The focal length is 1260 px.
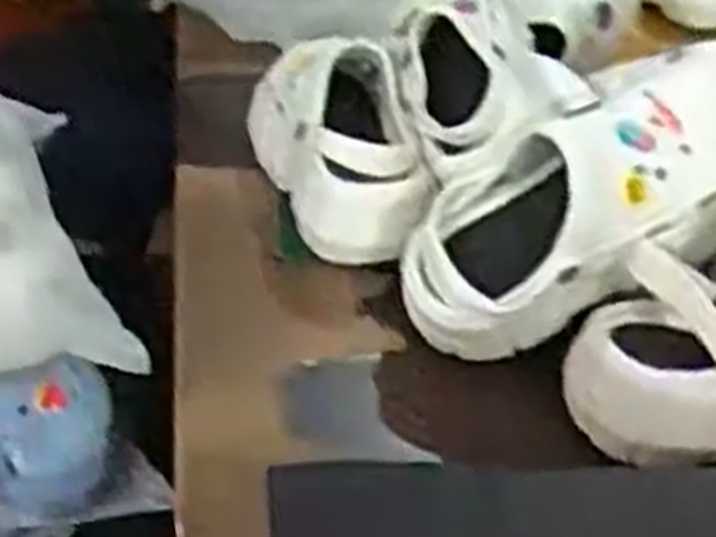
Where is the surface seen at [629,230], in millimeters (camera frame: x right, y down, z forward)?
(170, -24, 809)

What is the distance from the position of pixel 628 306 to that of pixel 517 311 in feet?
0.234

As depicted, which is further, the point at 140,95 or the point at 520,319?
the point at 140,95

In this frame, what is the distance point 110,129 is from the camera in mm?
1190

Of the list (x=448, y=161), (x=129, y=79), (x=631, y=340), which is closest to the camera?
(x=631, y=340)

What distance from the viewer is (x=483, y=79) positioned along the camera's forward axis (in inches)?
37.00

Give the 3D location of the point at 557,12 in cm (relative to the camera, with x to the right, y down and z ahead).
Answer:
(17.3, -22.3, 112.3)

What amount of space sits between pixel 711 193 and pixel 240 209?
35.2 cm

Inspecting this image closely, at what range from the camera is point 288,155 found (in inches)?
37.42

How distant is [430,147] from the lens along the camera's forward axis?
908 millimetres

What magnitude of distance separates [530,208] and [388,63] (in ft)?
0.675

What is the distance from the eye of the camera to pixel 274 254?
3.158 ft

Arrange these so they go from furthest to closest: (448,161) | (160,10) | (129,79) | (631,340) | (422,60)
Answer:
(160,10) > (129,79) > (422,60) > (448,161) > (631,340)

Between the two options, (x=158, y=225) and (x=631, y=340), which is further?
(x=158, y=225)

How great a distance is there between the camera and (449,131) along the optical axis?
883 millimetres

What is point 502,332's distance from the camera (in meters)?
0.828

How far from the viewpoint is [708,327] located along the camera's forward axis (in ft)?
2.700

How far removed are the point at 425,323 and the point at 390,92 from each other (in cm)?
22.2

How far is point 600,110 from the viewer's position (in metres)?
0.822

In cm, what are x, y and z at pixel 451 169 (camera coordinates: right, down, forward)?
(6.4, -6.8, 87.6)

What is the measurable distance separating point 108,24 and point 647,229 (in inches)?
21.16

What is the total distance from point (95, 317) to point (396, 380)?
0.204 meters

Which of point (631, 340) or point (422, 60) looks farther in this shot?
point (422, 60)
